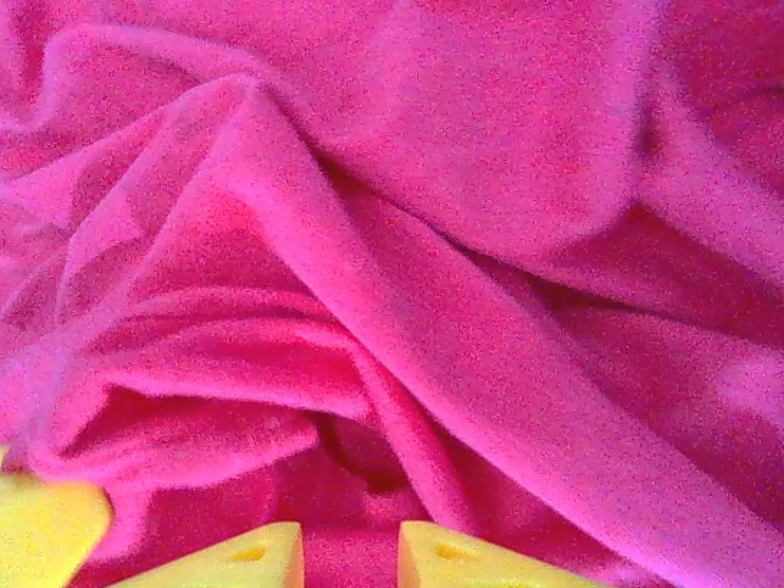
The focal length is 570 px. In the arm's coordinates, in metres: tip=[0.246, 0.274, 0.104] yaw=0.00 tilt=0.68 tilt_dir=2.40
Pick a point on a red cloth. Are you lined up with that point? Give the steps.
Red cloth: pixel (348, 265)
Spot straight below the gripper: (464, 472)
Gap right in the image ≈ -0.018 m
Gap up in the image ≈ 0.051 m
Image right, in the arm's axes = (cos(yaw), sin(yaw)) = (cos(0.00), sin(0.00)) = (1.000, 0.000)
Image up, in the arm's axes = (-sin(yaw), cos(yaw)) = (0.000, 1.000)
Move = gap right * image right + gap up * image up = -0.018 * (1.000, 0.000) + 0.051 * (0.000, 1.000) = (-0.018, 0.051) m
Target = tip + move = (0.246, 0.274) + (-0.018, 0.051) = (0.228, 0.325) m
Distance to move = sqrt((-0.018)^2 + 0.051^2) = 0.054 m
Lined up (within 0.02 m)? 0.054 >= 0.02, so no
